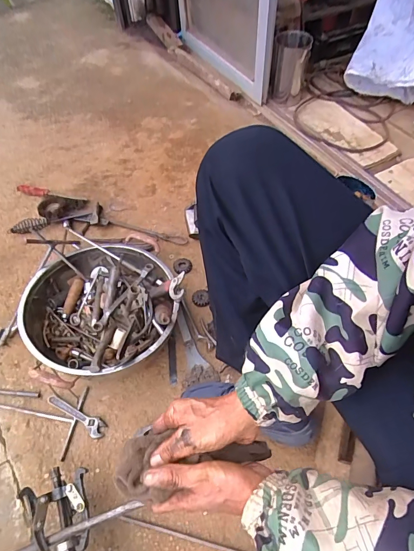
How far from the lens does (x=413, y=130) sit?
135.4 centimetres

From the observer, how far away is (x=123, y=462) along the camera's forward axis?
40.4cm

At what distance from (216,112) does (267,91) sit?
23.1cm

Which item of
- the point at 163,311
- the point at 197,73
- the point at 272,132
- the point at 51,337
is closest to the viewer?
the point at 272,132

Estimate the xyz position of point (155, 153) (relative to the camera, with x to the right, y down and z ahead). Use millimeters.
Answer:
(-182, -432, 1351)

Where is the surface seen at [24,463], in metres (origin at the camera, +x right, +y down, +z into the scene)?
(-0.371, 0.386, 0.709)

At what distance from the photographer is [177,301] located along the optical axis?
753 mm

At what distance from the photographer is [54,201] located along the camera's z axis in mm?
1145

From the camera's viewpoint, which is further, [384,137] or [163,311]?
[384,137]

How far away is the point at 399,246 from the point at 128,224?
89.7cm

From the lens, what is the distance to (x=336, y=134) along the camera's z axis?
55.12 inches

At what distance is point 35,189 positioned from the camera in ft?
4.080

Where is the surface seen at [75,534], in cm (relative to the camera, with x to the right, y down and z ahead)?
(-21.3, 42.0, 54.8)

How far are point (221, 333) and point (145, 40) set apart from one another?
2260 millimetres

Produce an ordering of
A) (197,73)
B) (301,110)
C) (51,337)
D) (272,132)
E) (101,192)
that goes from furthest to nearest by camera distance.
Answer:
(197,73) > (301,110) > (101,192) > (51,337) > (272,132)

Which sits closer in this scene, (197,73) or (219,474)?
(219,474)

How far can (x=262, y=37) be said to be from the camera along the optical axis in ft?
4.446

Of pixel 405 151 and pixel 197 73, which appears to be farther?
pixel 197 73

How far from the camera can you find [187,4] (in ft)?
6.313

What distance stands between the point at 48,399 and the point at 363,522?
0.687m

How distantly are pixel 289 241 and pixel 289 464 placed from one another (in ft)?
1.600

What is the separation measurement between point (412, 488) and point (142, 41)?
8.402 feet

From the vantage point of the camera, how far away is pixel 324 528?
0.299 meters
